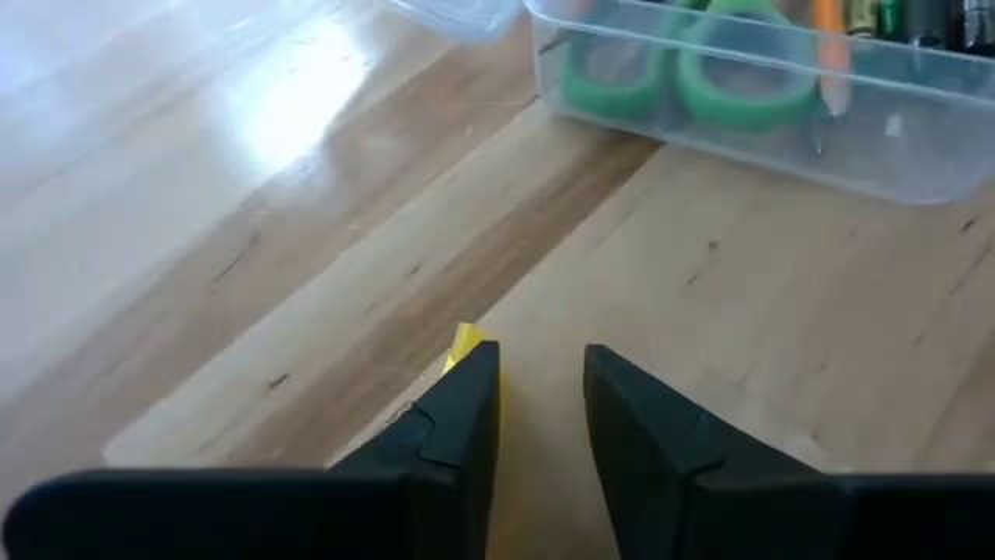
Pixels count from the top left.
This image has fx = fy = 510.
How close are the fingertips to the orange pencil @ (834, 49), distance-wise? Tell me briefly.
Around 11.0 cm to the orange pencil @ (834, 49).
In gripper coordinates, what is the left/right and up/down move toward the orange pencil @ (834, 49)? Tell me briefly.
Go 7.4 cm to the right and 6.8 cm up.
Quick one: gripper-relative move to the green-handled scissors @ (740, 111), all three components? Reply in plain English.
5.5 cm to the right, 5.3 cm up and 4.8 cm forward to reach the green-handled scissors @ (740, 111).
